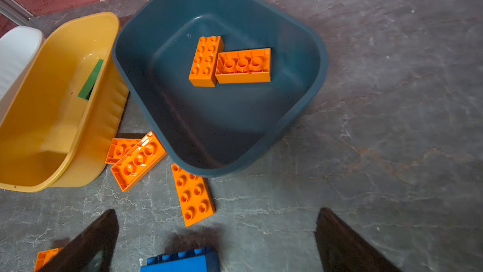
Input: What's the remaining forward stroke to the blue brick? Report lengths in mm. Answer in JSON.
Output: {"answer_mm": 32}
Input: In this image, how far are the gripper's fingertips from the yellow-orange plastic tub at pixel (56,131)? Report lengths in mm. Answer in JSON.
Output: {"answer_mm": 354}
Input: Side of the blue brick with respect to the end effector: left or right? Answer in JSON.
Output: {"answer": "left"}
Input: Do the fingers need to come up or go down in the wrist cam's view to aim at the blue brick? Answer in JSON.
Output: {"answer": "down"}
